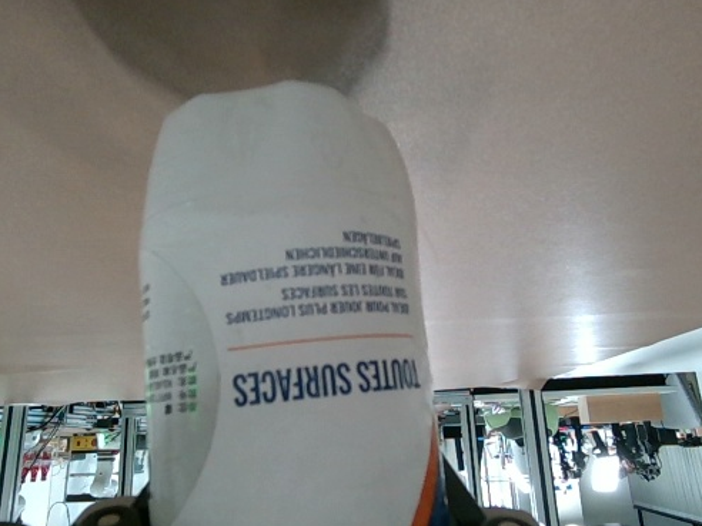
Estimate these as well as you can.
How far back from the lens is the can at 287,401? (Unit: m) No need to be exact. 0.11 m.
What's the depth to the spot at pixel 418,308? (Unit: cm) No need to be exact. 14 cm.
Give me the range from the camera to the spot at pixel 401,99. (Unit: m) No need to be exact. 0.18 m.
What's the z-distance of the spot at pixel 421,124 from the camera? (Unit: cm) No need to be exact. 19 cm.
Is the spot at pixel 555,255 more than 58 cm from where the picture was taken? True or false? False.
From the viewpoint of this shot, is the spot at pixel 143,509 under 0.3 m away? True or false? True.
